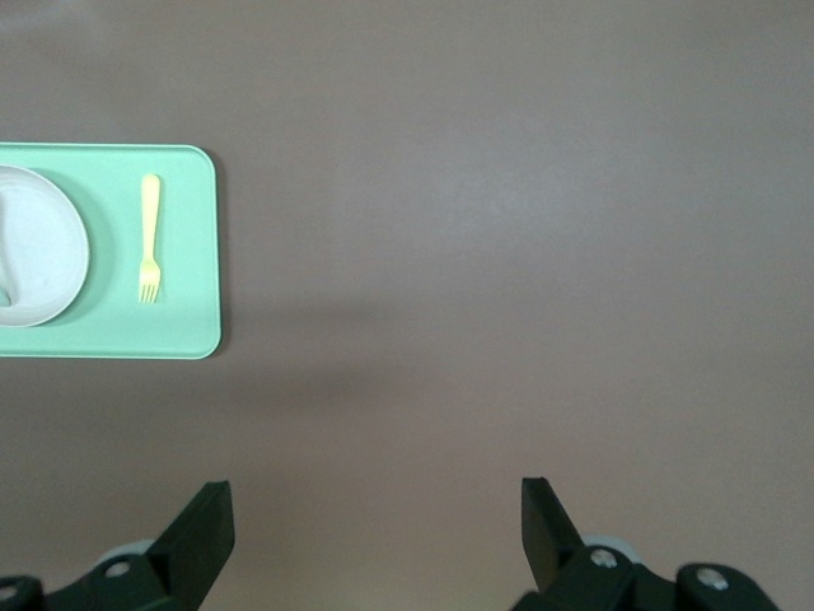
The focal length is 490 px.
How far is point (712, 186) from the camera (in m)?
0.600
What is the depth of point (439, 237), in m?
0.610
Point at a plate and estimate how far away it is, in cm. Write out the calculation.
Position in the image: (43, 238)
Endpoints: (44, 177), (44, 321)
Apparent span = 321 − 177 = 144 px
True span ≈ 17.7 cm
Depth = focal length × true span / apparent span = 490 × 17.7 / 144 = 60.2 cm
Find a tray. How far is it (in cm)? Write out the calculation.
Position in the image: (106, 325)
Endpoints: (110, 145), (110, 357)
Apparent span = 357 − 145 = 212 px
True span ≈ 26.4 cm
Depth = focal length × true span / apparent span = 490 × 26.4 / 212 = 61.0 cm
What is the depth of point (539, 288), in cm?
61.8
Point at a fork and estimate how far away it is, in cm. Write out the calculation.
Position in the image: (150, 185)
Endpoints: (149, 175), (149, 302)
Apparent span = 302 − 175 = 127 px
True span ≈ 15.7 cm
Depth = focal length × true span / apparent span = 490 × 15.7 / 127 = 60.6 cm
